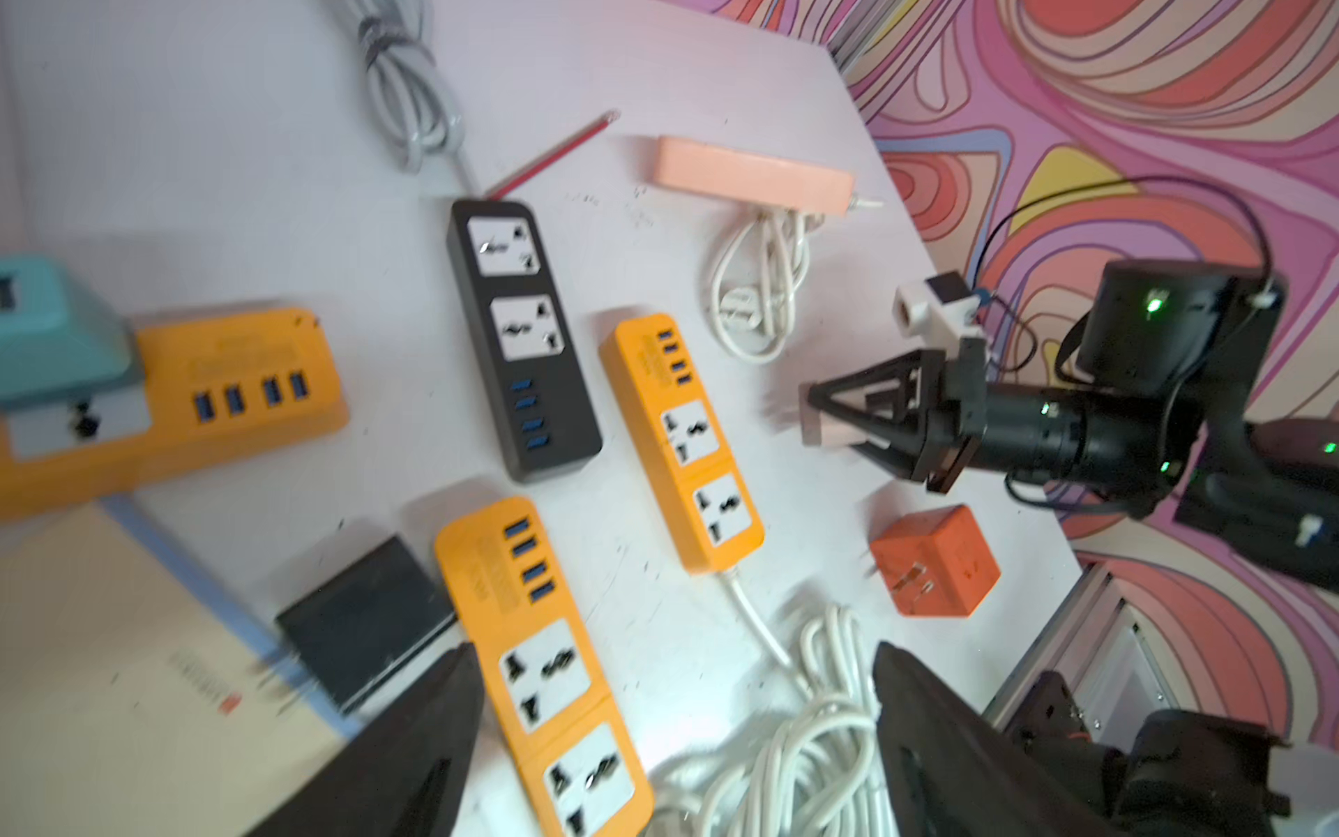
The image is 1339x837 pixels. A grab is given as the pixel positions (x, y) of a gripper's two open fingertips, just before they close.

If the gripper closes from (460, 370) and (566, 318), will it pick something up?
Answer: Yes

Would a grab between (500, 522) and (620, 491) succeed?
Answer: No

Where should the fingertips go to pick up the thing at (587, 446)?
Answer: [[449, 373], [584, 352]]

